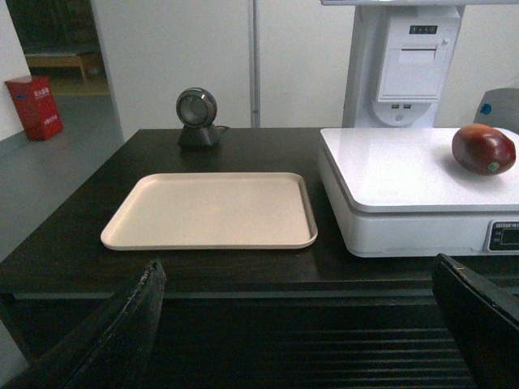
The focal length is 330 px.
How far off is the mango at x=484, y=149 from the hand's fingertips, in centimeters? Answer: about 40.5 cm
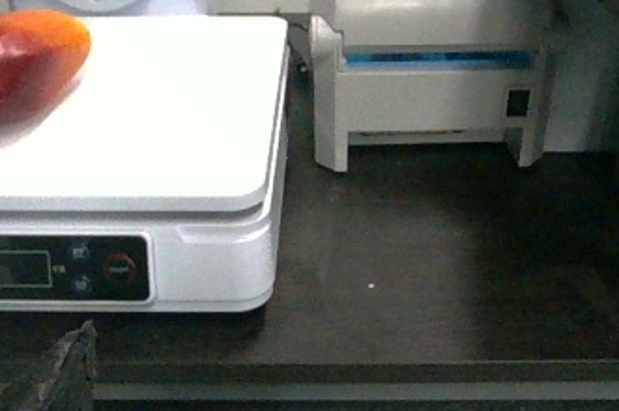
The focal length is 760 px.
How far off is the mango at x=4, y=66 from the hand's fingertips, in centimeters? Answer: about 36.2 cm
